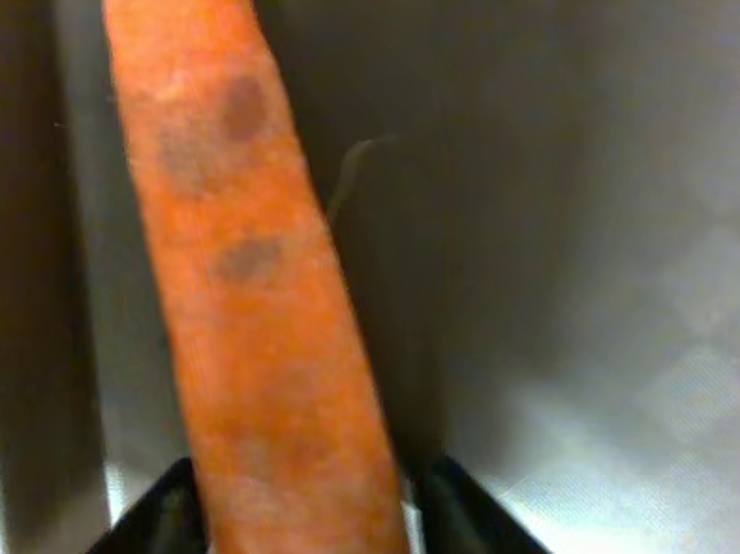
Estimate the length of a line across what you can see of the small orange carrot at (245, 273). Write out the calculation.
Physical span ≈ 2.4 cm
Edges: (160, 292), (335, 255)
Span in pixels = √((335 - 160)² + (292 - 255)²) = 179 px
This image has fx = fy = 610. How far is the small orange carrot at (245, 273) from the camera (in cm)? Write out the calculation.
Distance from the camera = focal length · physical span / span in pixels = 610 · 2.4 / 179 = 8.2 cm
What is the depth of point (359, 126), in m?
0.09
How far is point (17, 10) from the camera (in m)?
0.09
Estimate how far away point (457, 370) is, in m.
0.09
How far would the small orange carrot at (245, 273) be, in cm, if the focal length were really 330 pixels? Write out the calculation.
Distance from the camera = focal length · physical span / span in pixels = 330 · 2.4 / 179 = 4.4 cm
